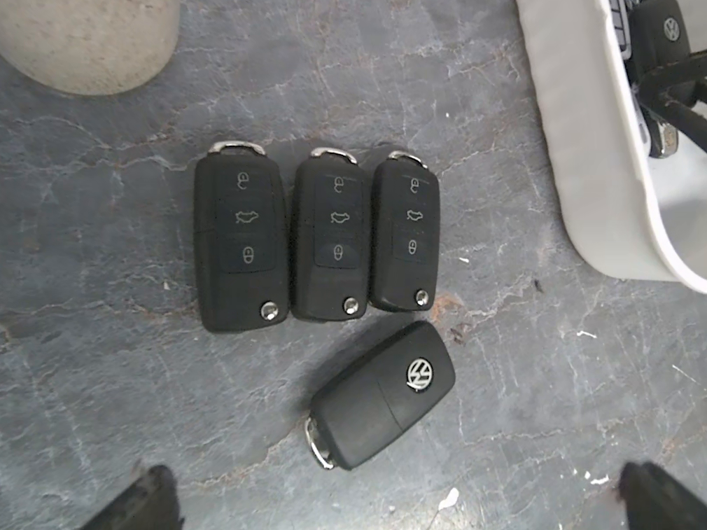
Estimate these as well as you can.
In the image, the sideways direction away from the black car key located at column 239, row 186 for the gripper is right.
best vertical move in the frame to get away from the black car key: down
